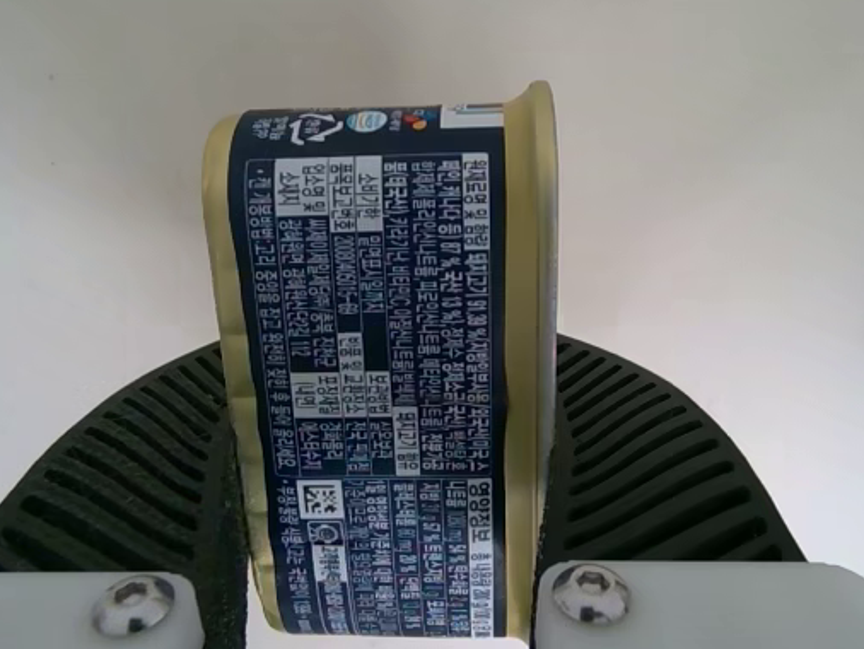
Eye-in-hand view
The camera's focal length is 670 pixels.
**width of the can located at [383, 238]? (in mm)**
about 45 millimetres

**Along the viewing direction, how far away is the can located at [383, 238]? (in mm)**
about 87 millimetres

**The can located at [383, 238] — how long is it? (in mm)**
about 78 millimetres

